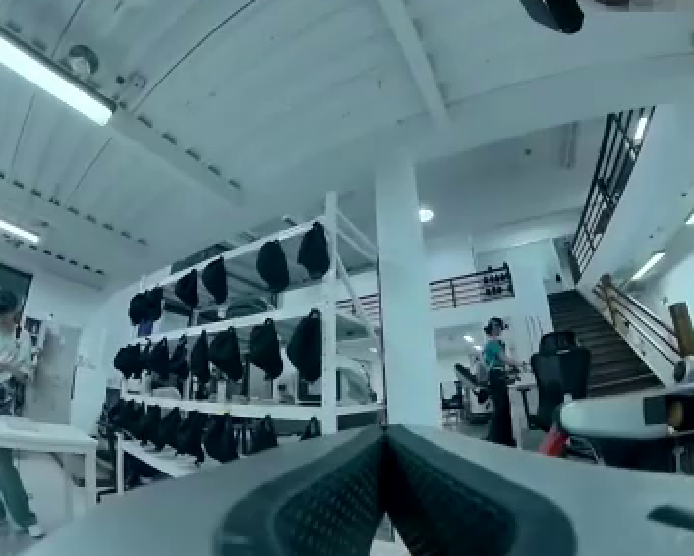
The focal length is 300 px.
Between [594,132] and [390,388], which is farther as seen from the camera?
[594,132]

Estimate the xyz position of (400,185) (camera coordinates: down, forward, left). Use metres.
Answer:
(-0.628, 1.934, -0.352)

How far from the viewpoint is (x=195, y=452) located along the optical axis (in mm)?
1295

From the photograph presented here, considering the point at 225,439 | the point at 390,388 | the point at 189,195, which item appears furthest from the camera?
the point at 189,195

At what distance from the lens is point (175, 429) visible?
1.359 meters

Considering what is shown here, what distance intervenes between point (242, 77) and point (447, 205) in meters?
5.035

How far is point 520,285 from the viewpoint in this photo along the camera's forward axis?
3.327 meters

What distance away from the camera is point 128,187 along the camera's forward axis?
2607 millimetres

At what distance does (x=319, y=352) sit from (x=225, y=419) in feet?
1.955

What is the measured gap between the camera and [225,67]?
5.308 ft

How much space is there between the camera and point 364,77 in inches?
67.93

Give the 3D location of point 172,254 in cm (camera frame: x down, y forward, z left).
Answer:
(-32.0, 375.0, 236.4)

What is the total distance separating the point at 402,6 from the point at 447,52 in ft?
1.666

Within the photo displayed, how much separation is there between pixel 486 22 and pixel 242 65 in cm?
149.8

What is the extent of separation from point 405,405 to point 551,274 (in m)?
5.890

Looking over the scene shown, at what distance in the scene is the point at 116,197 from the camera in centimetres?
271.7

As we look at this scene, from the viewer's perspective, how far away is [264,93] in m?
1.826

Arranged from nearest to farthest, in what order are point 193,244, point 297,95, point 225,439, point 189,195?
point 225,439
point 297,95
point 189,195
point 193,244

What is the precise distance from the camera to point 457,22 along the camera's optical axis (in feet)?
4.347

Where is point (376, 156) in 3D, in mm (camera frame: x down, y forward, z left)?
(-927, 2150, -214)

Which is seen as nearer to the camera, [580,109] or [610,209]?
[580,109]

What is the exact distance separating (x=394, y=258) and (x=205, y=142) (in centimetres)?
179.8

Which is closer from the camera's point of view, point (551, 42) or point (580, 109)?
point (551, 42)
